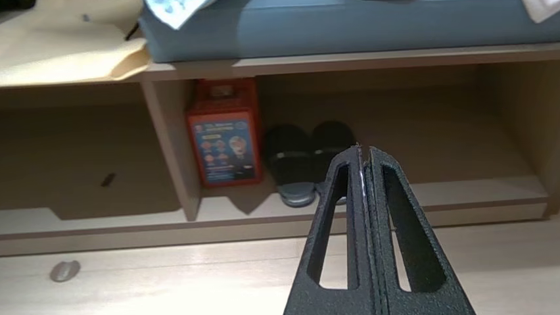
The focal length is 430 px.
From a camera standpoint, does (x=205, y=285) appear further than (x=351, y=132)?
No

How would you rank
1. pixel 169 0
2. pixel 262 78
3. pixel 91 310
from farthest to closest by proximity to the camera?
1. pixel 262 78
2. pixel 91 310
3. pixel 169 0

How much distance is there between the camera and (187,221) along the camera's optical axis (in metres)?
0.935

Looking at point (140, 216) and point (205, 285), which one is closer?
point (205, 285)

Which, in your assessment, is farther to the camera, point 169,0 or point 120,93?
point 120,93

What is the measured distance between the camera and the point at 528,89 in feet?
3.143

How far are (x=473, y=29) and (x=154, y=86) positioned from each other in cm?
53.3

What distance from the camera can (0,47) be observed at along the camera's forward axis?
0.781m

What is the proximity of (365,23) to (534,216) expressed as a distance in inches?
24.30

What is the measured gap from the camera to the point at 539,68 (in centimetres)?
91.0

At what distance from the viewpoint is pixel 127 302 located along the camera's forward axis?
0.877 m

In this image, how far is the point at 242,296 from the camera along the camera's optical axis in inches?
33.96

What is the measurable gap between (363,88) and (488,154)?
1.383 ft

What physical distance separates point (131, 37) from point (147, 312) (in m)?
0.516

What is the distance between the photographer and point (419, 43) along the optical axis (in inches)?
27.47

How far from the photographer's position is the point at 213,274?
0.909 metres

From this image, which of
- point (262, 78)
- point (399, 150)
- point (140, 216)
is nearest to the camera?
point (140, 216)

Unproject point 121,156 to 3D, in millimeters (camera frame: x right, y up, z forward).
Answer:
(-395, 2, 1127)

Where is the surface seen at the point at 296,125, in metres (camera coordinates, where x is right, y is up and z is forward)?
(0.046, 0.085, 1.160)

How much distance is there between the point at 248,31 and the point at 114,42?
9.73 inches

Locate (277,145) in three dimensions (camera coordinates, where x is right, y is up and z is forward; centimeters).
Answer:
(-0.4, 2.8, 104.6)

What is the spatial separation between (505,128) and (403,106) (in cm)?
27.9

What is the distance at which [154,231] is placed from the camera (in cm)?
94.7
